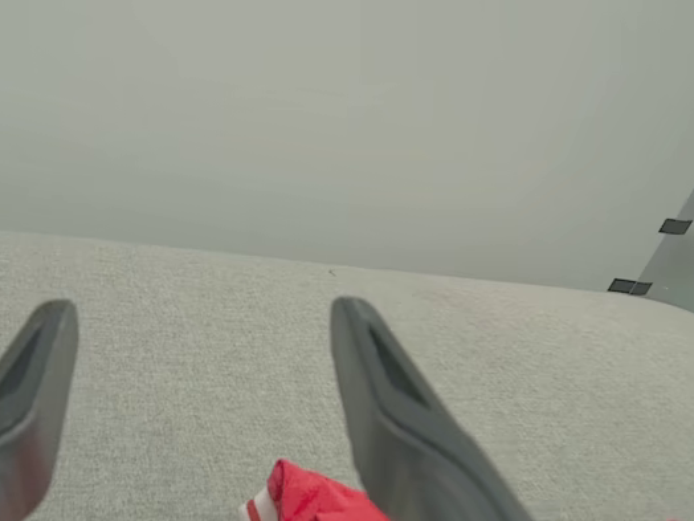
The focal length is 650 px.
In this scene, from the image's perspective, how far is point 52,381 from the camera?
83 mm

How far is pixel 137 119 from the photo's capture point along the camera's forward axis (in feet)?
2.12

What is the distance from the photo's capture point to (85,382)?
298mm

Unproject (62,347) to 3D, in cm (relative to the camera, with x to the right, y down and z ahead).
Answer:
(-4.1, 1.3, 8.9)

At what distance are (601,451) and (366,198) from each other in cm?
42.8

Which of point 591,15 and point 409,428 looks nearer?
point 409,428

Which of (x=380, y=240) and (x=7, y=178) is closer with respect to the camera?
(x=7, y=178)

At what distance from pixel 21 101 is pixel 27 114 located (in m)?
0.01

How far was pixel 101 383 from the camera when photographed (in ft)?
0.99

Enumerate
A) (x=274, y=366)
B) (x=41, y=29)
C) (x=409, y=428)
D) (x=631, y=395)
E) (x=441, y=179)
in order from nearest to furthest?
(x=409, y=428) < (x=274, y=366) < (x=631, y=395) < (x=41, y=29) < (x=441, y=179)

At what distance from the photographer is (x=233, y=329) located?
1.268ft

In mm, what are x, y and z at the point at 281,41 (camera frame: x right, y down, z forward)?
(-65, -219, 655)

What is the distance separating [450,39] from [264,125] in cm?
20.6

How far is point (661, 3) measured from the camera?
76.8cm

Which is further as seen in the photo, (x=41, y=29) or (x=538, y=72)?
(x=538, y=72)

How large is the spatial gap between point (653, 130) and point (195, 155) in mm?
532

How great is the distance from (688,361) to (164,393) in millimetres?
450

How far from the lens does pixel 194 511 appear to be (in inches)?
10.13

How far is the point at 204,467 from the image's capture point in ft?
0.92

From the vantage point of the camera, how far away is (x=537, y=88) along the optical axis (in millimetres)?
775

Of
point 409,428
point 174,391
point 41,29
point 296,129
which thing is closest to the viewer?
point 409,428

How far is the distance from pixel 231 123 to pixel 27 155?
218mm

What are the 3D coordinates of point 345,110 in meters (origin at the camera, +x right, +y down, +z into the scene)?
(-0.004, -0.160, 0.714)
